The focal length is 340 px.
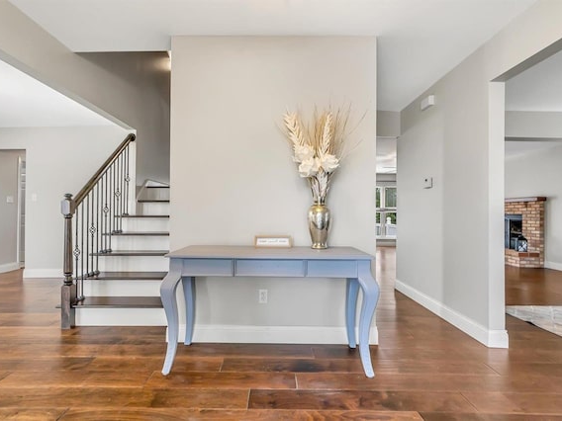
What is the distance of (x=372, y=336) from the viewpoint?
2677 mm

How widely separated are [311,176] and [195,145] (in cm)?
98

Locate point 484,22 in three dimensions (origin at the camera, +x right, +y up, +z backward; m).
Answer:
(1.48, 1.38, -2.50)

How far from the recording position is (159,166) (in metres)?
5.50

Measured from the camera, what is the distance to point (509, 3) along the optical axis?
7.46 feet

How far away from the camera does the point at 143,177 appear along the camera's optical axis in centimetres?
488

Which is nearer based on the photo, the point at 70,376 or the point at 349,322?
the point at 70,376

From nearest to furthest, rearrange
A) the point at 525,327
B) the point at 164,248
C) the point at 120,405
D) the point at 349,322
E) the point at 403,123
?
the point at 120,405, the point at 349,322, the point at 525,327, the point at 164,248, the point at 403,123

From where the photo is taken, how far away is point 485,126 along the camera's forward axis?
2774 mm

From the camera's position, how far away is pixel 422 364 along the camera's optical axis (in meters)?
2.35

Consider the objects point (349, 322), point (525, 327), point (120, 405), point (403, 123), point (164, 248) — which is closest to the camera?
point (120, 405)

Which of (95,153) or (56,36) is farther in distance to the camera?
(95,153)

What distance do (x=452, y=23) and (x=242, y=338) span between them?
2874mm

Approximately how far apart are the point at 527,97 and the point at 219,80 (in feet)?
12.3

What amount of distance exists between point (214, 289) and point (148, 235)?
1.48m

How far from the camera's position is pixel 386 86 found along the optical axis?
12.2ft

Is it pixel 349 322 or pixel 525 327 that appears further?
pixel 525 327

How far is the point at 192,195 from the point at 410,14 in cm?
209

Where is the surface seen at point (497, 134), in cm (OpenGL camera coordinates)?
(172, 60, -272)

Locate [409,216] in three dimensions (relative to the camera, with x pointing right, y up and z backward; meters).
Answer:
(1.65, -0.08, -4.38)

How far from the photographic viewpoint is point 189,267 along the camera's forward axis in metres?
2.21

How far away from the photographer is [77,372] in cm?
214

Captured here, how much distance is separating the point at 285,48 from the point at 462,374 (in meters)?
2.69
